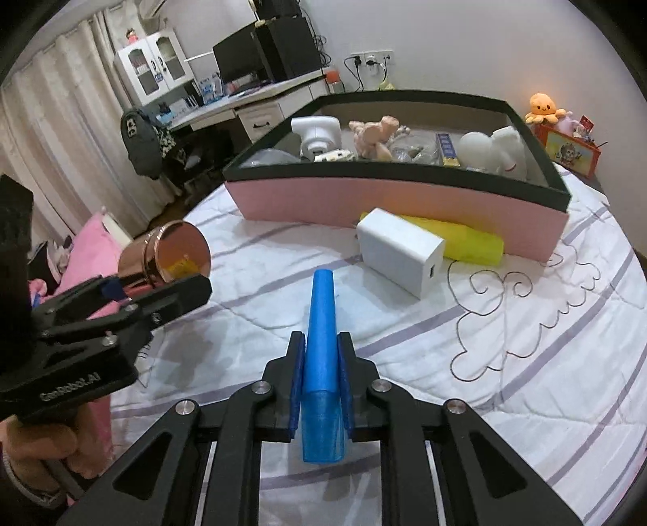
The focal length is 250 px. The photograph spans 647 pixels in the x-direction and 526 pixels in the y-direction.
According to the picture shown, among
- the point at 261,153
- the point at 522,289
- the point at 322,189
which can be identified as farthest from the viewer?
the point at 261,153

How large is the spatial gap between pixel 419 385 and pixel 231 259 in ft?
0.57

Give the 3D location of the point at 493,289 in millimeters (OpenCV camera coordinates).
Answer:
(110, 7, 129)

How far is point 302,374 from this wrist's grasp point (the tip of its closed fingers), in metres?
0.03

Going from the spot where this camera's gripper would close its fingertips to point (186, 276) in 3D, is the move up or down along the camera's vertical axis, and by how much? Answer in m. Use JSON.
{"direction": "up", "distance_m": 0.037}

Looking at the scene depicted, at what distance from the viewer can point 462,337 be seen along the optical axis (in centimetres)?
11.9

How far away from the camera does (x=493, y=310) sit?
121 millimetres

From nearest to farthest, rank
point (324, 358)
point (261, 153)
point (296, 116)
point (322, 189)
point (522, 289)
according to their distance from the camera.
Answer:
point (324, 358), point (522, 289), point (322, 189), point (261, 153), point (296, 116)

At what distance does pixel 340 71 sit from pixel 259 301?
1484 millimetres

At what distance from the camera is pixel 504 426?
82 millimetres

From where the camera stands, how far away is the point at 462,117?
9.50 inches

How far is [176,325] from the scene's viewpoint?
6.99 inches

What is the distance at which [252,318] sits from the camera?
0.16 meters

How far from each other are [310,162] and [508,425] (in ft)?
0.66

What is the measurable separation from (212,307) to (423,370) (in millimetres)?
153

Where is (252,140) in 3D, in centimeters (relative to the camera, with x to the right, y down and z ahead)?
(-35.4, -73.4, 116.0)

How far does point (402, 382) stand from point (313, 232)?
134 millimetres

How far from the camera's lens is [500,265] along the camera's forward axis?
0.449ft

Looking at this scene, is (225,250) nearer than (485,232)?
No

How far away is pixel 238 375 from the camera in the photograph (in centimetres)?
14.0

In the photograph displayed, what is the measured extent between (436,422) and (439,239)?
0.09 meters

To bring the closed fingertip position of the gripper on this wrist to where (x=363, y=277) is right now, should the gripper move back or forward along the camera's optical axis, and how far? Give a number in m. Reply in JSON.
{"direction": "forward", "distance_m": 0.034}

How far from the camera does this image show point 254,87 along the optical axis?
1148 mm

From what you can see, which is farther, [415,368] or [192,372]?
[192,372]

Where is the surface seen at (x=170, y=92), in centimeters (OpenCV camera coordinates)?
(-137.5, -170.7, 151.6)

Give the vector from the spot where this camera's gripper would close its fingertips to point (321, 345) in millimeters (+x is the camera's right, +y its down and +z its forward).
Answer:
(0, -8, -25)
